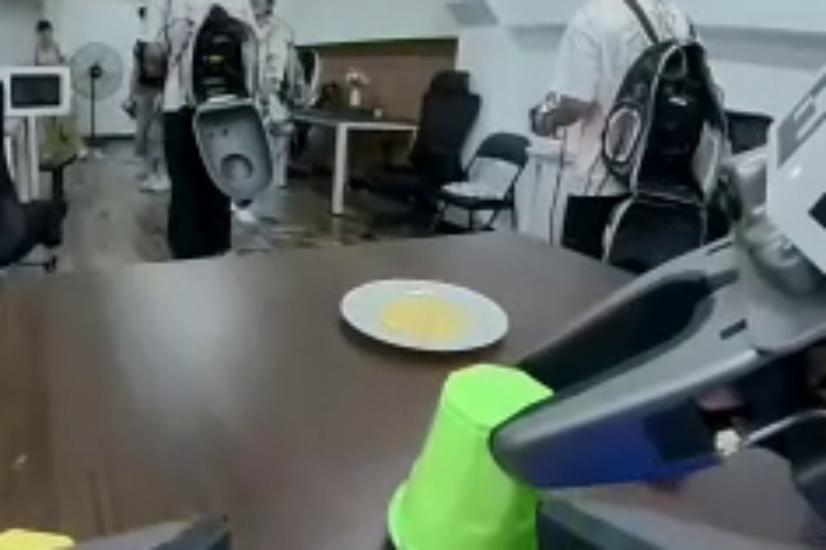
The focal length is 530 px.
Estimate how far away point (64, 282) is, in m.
0.49
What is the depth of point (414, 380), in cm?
38.9
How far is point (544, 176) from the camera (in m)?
2.70
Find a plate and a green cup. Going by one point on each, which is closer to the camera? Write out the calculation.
Plate: at (404, 313), depth: about 48.9 cm
Green cup: at (463, 523), depth: about 19.2 cm
Comparison: 19.2 < 48.9
Answer: green cup
